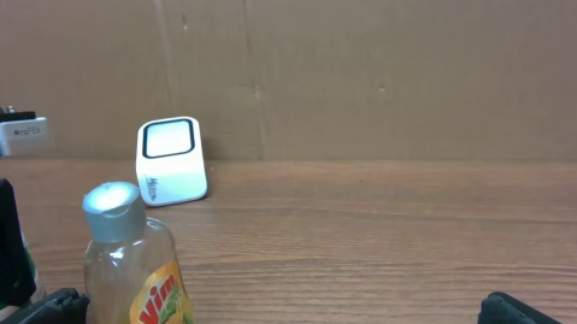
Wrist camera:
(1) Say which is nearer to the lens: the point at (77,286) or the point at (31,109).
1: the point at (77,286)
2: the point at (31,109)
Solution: 1
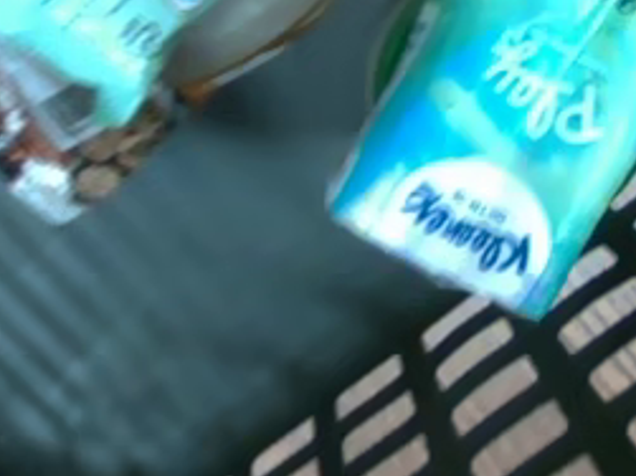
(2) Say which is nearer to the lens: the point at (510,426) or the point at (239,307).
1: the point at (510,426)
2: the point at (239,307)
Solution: 1
